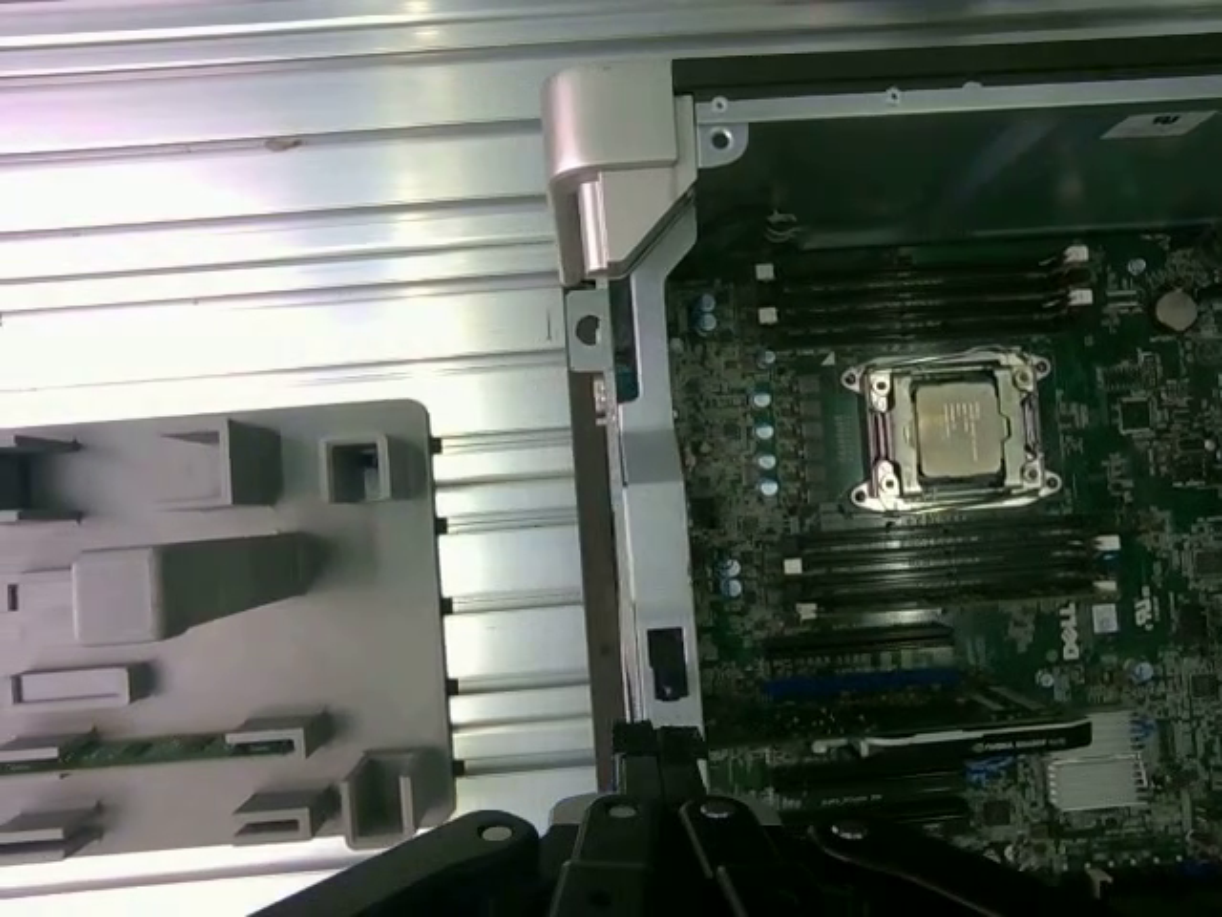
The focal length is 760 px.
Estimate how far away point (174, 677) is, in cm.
36.1
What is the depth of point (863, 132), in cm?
22.7
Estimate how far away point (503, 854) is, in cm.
10.4
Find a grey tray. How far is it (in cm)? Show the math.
Pixel: (411, 575)
Edge pixels: (208, 415), (228, 845)
Apparent span = √((228 − 208)² + (845 − 415)²) = 430 px
Real span ≈ 20.6 cm
Distance from the camera = focal length × real span / apparent span = 760 × 20.6 / 430 = 36.4 cm
